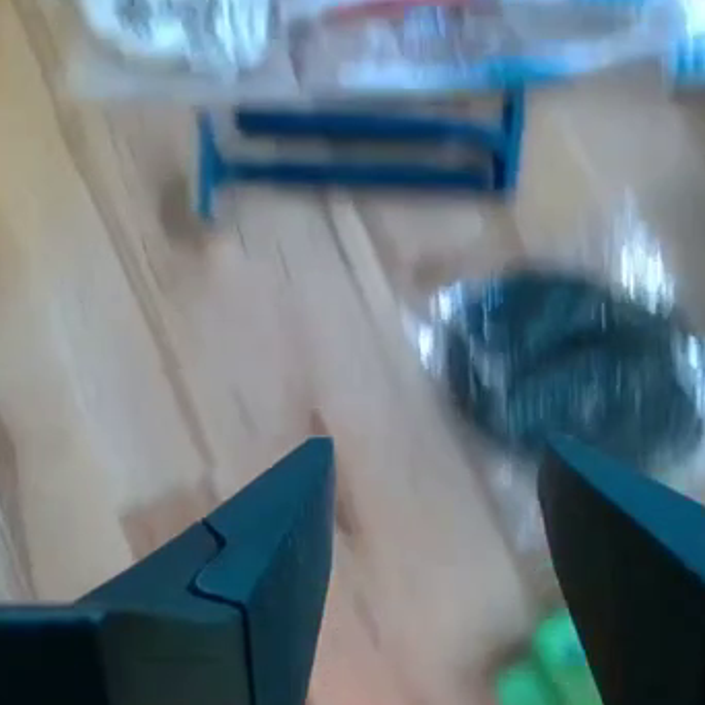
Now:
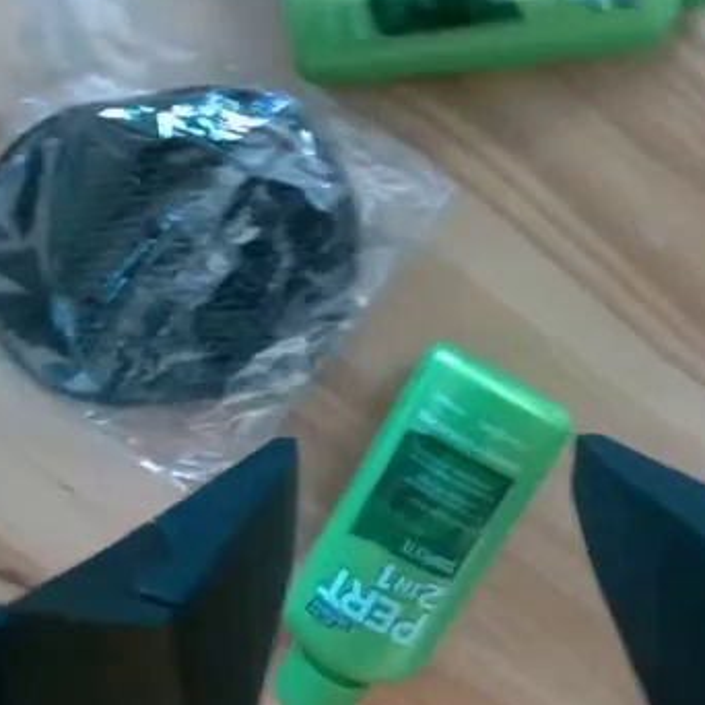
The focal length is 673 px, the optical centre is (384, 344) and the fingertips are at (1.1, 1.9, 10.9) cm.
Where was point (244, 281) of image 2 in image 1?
[609, 415]
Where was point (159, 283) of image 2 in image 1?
[566, 392]
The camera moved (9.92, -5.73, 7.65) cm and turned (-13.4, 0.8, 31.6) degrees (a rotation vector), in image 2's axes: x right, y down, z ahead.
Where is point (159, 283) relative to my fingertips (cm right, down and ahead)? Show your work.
In image 1: (566, 392)
Lens distortion: small
With the camera's turn undone = (566, 392) rotated by (13.4, -0.8, -31.6) degrees = (516, 138)
Disparity in x = 516 - 159 = 357 px
Pixels from centre = 516 - 384 = 132 px
Depth = (focal length * move right - pixels from centre * move ahead) / disparity = (673 * 9.92 - 132 * 7.65) / 357 = (6676.16 - 1009.8) / 357 = 5666.36 / 357 = 15.9 cm
Right of the camera = (x - centre x) * depth / focal length = (159 - 384) * 15.9 / 673 = -5.3 cm
Down from the camera = (y - centre y) * depth / focal length = (283 - 344) * 15.9 / 673 = -1.4 cm
Offset = (right, down, depth) - fingertips = (-5.3, -1.4, 15.9) - (1.1, 1.9, 10.9) = (-6.4, -3.3, 5.0) cm
Would the fingertips close on that exact spot? no
